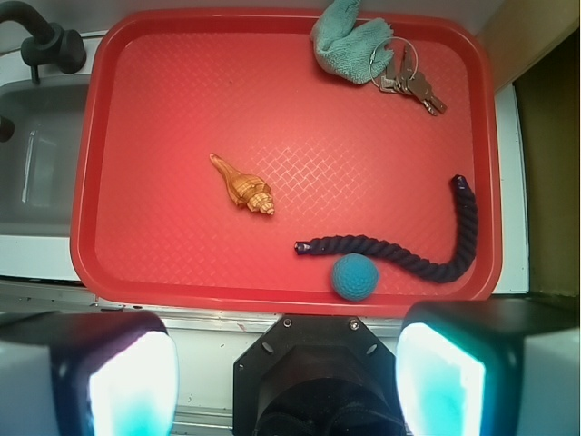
Give me the range from the camera to pixel (x=283, y=313). (Unit: cm) Digits only. 27.7
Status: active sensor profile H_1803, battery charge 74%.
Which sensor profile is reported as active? The active sensor profile is H_1803.
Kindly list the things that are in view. Tray, shell, cloth, keys, rope, ball, sink, tap, gripper
What's the distance to the cloth @ (x=350, y=41) from the camera position in cm? Digits only. 28.2
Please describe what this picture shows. The picture shows a red tray, viewed from above, holding several small objects, with a dark gripper visible at the lower edge.
quick q: the ball @ (x=354, y=276) under 50 centimeters from the cam? yes
